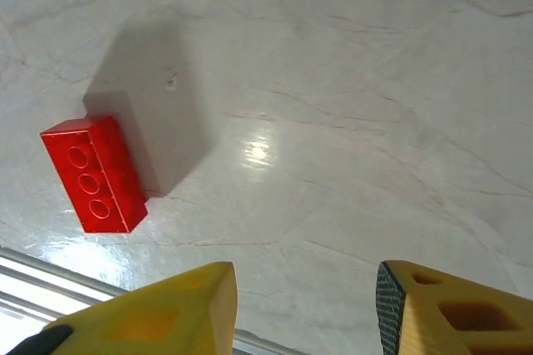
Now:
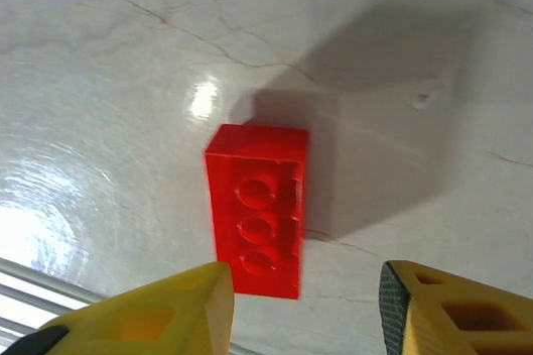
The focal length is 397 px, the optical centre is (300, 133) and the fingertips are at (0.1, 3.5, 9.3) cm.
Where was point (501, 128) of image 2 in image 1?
[222, 94]
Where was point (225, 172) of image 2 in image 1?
[56, 146]
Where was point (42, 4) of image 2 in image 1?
out of view
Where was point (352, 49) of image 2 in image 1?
[121, 60]
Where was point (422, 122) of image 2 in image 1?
[177, 99]
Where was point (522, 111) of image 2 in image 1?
[229, 80]
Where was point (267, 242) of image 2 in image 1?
[98, 192]
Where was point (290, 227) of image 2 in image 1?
[111, 180]
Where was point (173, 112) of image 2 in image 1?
[46, 119]
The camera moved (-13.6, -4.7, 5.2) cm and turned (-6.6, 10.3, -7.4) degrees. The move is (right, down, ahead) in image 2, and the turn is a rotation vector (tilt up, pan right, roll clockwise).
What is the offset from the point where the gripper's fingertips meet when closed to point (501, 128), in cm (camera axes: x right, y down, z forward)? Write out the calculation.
In image 1: (222, 94)
Lens distortion: small
With the camera's turn undone = (222, 94) rotated by (6.6, -10.3, 7.4) degrees = (151, 28)
Shift in x = 151 − 501 = -350 px
Pixels from centre = 151 − 300 = -149 px
Depth = (focal length × move right − pixels from centre × move ahead) / shift = (397 × (-13.6) − (-149) × 5.2) / (-350) = (-5399.2 − (-774.8)) / (-350) = -4624.4 / (-350) = 13.2 cm
Right of the camera = (x − centre x) × depth / focal length = (501 − 300) × 13.2 / 397 = 6.7 cm
Down from the camera = (y − centre y) × depth / focal length = (128 − 133) × 13.2 / 397 = -0.2 cm
Offset = (right, down, depth) − fingertips = (6.7, -0.2, 13.2) − (0.1, 3.5, 9.3) = (6.6, -3.7, 3.9) cm
If I closed now, would that point be between the fingertips? no
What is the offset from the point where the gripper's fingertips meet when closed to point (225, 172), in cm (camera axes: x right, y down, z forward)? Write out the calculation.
In image 1: (56, 146)
Lens distortion: small
With the camera's turn undone = (56, 146) rotated by (6.6, -10.3, 7.4) degrees = (-55, 57)
Shift in x = -55 − 225 = -280 px
Pixels from centre = -55 − 300 = -355 px
Depth = (focal length × move right − pixels from centre × move ahead) / shift = (397 × (-13.6) − (-355) × 5.2) / (-280) = (-5399.2 − (-1846)) / (-280) = -3553.2 / (-280) = 12.7 cm
Right of the camera = (x − centre x) × depth / focal length = (225 − 300) × 12.7 / 397 = -2.4 cm
Down from the camera = (y − centre y) × depth / focal length = (172 − 133) × 12.7 / 397 = 1.2 cm
Offset = (right, down, depth) − fingertips = (-2.4, 1.2, 12.7) − (0.1, 3.5, 9.3) = (-2.5, -2.3, 3.4) cm
If I closed now, would that point be between the fingertips? no
